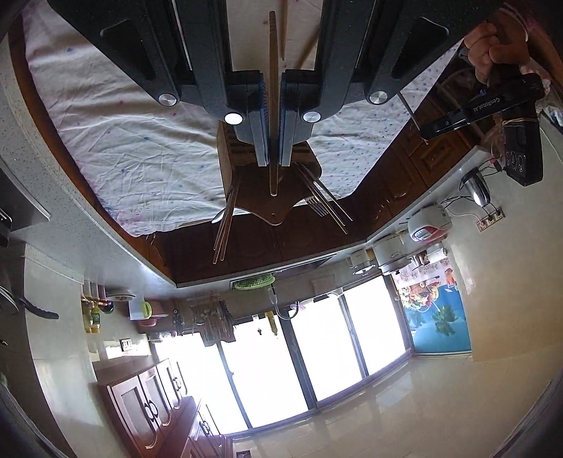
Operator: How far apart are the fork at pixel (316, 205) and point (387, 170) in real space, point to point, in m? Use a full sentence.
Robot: distance from the fork at pixel (316, 205) to point (387, 170) is roughly 1.13 meters
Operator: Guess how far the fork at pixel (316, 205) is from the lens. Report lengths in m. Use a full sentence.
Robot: From the viewpoint of this photo, the fork at pixel (316, 205) is 0.37 meters away.
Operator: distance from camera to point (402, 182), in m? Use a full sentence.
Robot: The distance from the camera to point (402, 182) is 1.16 meters.
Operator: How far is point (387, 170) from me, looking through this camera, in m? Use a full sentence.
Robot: The camera depth at point (387, 170) is 1.25 meters.
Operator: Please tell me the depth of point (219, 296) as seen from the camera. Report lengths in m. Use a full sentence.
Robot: Relative to the camera, point (219, 296) sits at a depth of 1.53 meters.
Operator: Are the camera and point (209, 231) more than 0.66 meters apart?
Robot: yes
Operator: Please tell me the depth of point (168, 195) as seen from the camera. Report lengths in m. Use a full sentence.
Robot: In camera coordinates, point (168, 195) has a depth of 0.47 meters.
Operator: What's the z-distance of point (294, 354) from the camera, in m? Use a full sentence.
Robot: Point (294, 354) appears at a camera distance of 1.68 meters.
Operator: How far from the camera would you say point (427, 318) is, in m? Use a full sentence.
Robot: From the lens, point (427, 318) is about 1.66 meters away.
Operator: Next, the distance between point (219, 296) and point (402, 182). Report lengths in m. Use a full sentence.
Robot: The direct distance between point (219, 296) and point (402, 182) works out to 1.50 meters.
